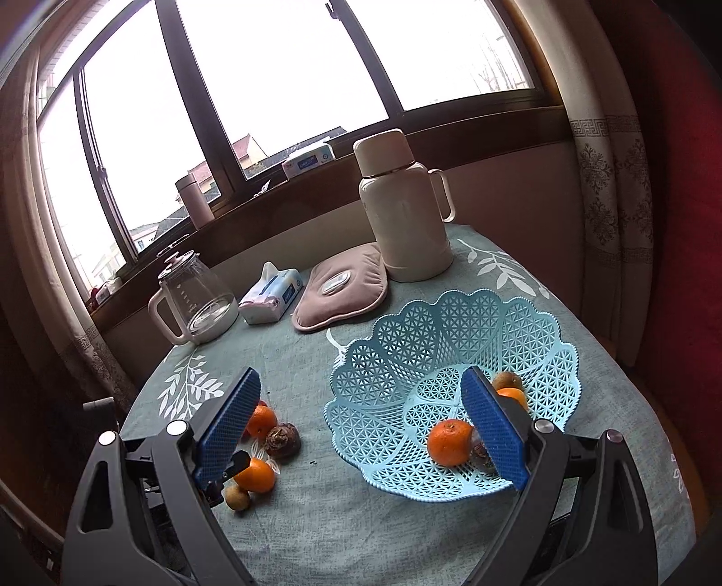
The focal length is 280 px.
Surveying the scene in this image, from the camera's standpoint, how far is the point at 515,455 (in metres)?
0.064

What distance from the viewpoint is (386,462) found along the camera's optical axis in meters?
0.191

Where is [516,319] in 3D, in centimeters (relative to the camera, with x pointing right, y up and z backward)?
(15.7, -2.4, -24.4)

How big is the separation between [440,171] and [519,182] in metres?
0.386

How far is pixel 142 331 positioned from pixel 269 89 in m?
0.947

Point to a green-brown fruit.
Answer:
[506, 379]

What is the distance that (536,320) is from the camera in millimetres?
221

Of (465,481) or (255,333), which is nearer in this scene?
(465,481)

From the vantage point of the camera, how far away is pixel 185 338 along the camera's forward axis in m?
0.549

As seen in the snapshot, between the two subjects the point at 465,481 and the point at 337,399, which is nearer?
the point at 465,481

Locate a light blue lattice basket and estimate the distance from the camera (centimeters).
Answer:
(374,378), 27.7 centimeters

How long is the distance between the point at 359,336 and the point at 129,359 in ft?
3.615

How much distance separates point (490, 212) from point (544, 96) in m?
0.505

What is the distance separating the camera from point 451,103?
63.2 cm

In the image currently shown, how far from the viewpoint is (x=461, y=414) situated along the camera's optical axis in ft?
0.734

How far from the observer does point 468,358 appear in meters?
0.275

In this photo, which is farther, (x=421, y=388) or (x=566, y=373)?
(x=421, y=388)

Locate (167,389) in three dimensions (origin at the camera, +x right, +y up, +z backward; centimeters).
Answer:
(-38.3, -18.8, -43.8)

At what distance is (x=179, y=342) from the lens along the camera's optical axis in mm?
536
